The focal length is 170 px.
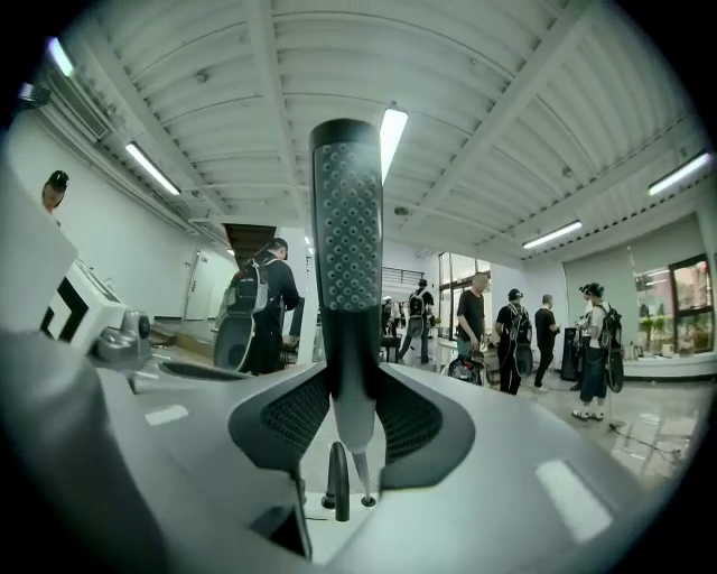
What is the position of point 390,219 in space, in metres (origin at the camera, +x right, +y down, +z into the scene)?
(0.628, -1.167, 3.040)

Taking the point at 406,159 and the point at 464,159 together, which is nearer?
the point at 464,159

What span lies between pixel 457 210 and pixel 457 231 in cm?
72.6

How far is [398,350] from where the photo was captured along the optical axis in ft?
8.028

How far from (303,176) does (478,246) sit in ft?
12.676

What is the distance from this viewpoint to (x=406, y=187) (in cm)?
220.0

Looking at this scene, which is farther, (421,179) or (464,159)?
(421,179)

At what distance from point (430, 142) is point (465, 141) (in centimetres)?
38.1

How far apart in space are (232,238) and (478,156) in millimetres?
4810

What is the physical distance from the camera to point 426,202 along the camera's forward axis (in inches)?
89.67

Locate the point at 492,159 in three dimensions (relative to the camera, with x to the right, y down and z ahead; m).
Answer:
(1.579, -1.418, 1.399)

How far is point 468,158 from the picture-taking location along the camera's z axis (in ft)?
4.414

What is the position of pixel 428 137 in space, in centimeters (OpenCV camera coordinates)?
(75.4, -151.7, 138.5)

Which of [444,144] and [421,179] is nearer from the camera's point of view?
[444,144]

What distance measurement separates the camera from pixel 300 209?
2.665 metres

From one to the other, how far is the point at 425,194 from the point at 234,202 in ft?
11.439

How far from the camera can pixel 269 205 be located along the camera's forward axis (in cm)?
288.0

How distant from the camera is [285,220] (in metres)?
2.964

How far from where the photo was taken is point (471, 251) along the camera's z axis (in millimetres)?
3419

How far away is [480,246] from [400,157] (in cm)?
291.0

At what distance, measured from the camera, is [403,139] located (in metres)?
1.474
